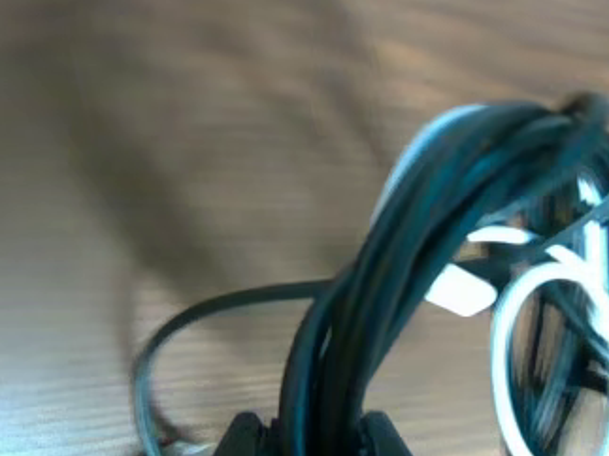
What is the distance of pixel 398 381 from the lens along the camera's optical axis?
271mm

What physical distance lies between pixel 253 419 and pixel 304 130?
0.606 feet

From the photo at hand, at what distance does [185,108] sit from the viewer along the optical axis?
0.23 meters

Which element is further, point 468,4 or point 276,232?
point 468,4

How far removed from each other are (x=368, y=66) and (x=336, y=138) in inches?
1.50

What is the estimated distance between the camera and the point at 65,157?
20.6 centimetres

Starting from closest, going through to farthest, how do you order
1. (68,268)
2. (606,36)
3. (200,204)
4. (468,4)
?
(68,268) < (200,204) < (468,4) < (606,36)

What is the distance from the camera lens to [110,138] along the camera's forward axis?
0.21 metres

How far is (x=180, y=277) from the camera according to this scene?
22.4cm

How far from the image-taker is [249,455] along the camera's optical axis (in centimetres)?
7.2

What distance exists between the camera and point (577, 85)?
1.143 feet

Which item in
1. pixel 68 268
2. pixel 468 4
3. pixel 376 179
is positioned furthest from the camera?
pixel 468 4

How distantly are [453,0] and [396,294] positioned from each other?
0.809ft

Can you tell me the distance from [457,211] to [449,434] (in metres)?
0.21

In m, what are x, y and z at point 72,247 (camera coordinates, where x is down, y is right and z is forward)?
(0.007, -0.078, 0.206)

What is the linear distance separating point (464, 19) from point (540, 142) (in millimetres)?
207

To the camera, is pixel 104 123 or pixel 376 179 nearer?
pixel 104 123

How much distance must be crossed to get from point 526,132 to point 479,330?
0.647 feet

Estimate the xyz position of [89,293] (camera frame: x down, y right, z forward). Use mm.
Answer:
(22, -73, 208)

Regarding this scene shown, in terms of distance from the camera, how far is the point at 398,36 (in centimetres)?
28.2

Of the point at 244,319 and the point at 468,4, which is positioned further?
the point at 468,4

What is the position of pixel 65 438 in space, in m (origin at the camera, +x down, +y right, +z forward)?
(0.069, -0.079, 0.202)

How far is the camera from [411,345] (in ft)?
0.91
